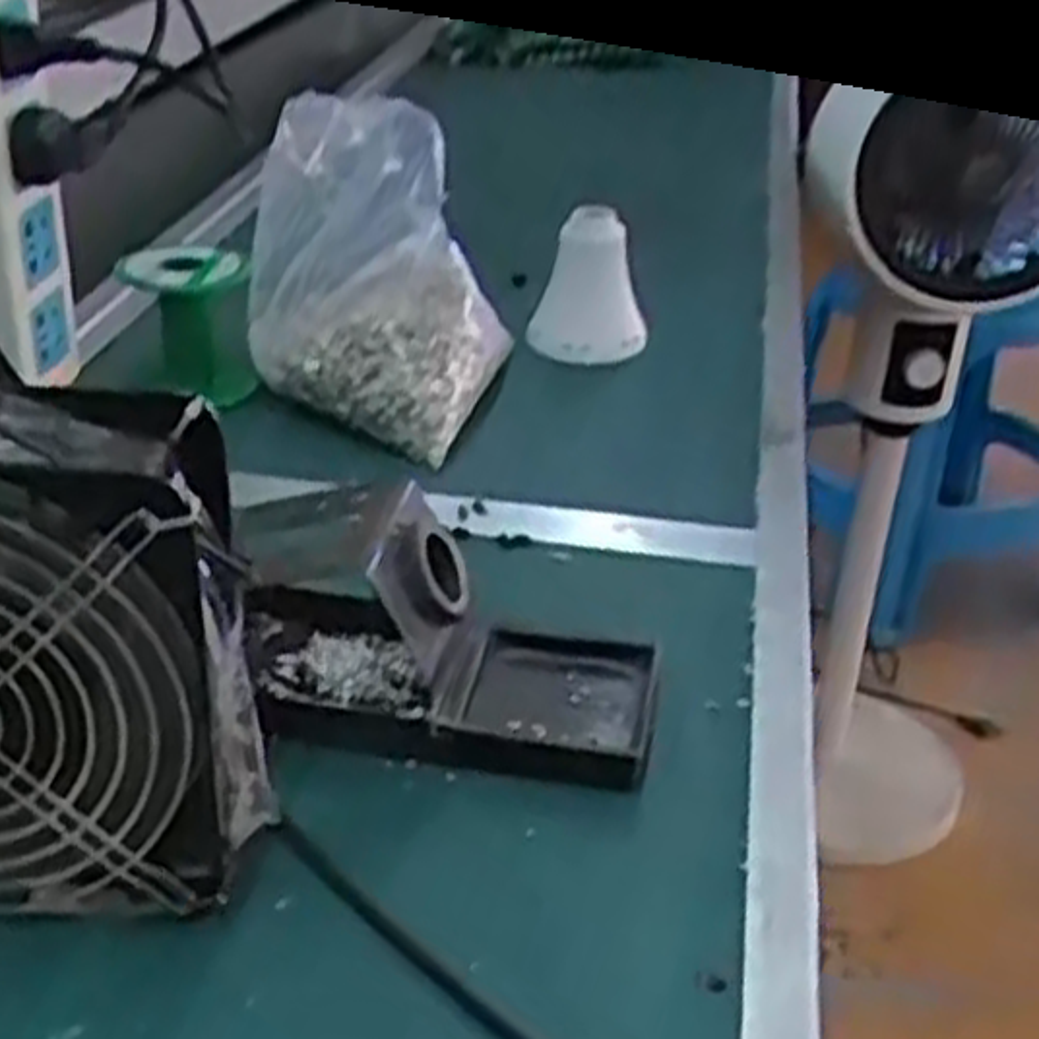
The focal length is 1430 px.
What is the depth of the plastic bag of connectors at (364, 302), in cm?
69.3
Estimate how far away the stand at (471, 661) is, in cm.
50.1
